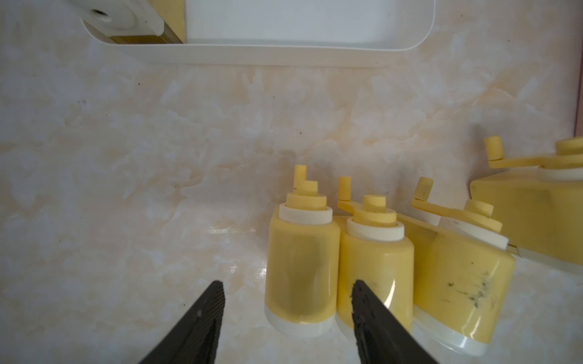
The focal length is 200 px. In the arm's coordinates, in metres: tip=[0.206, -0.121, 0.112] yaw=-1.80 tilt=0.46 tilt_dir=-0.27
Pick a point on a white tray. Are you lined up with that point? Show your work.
White tray: pixel (237, 32)
Where the gripper would land: (288, 272)
Offset right in the image ≈ -0.045 m
Offset up in the image ≈ 0.176 m
Image right, in the arm's axes = (cos(yaw), sin(yaw)) = (cos(-1.80), sin(-1.80)) = (-0.227, -0.974)
Image up, in the arm's axes = (-sin(yaw), cos(yaw)) = (0.974, -0.227)
Move = offset right × image right + offset up × image up = -0.045 × (-0.227, -0.974) + 0.176 × (0.974, -0.227) = (0.182, 0.004) m
Target = tip + move = (0.206, -0.121) + (0.182, 0.004) = (0.388, -0.117) m
Distance to move = √(0.182² + 0.004²) = 0.182 m
Lined up (within 0.02 m)? 0.182 ≥ 0.02, so no
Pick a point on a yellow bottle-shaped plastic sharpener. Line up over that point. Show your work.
Yellow bottle-shaped plastic sharpener: pixel (304, 233)
Where the gripper would land: (288, 272)
Offset right in the image ≈ 0.009 m
Offset up in the image ≈ 0.022 m
Image right, in the arm's axes = (cos(yaw), sin(yaw)) = (cos(-1.80), sin(-1.80)) = (-0.227, -0.974)
Image up, in the arm's axes = (-sin(yaw), cos(yaw)) = (0.974, -0.227)
Move = offset right × image right + offset up × image up = 0.009 × (-0.227, -0.974) + 0.022 × (0.974, -0.227) = (0.019, -0.014) m
Target = tip + move = (0.206, -0.121) + (0.019, -0.014) = (0.225, -0.135) m
Distance to move = √(0.019² + (-0.014)²) = 0.024 m
Lined up before the move (within 0.02 m)? 0.024 ≥ 0.02, so no
